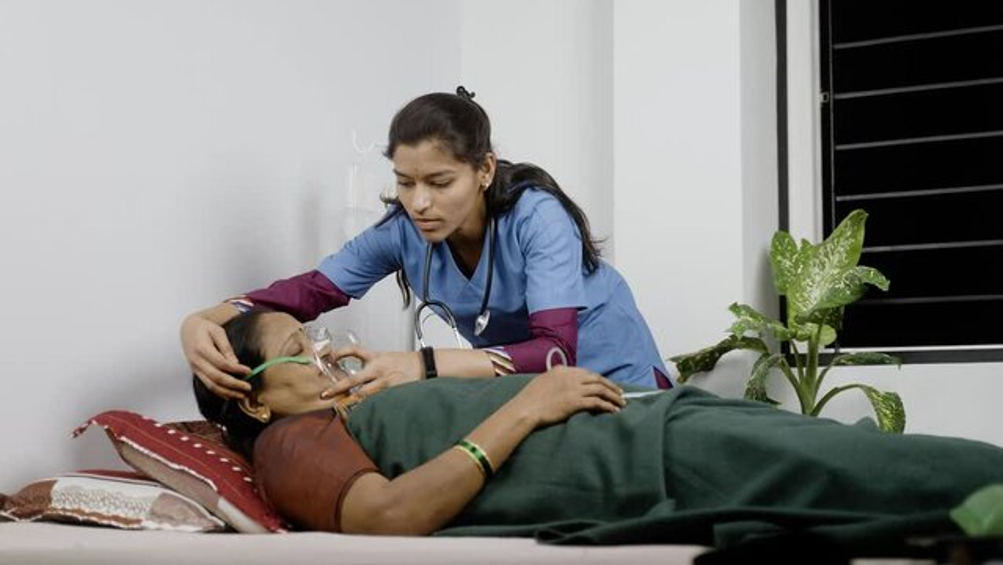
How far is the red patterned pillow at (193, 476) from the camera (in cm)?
198.3
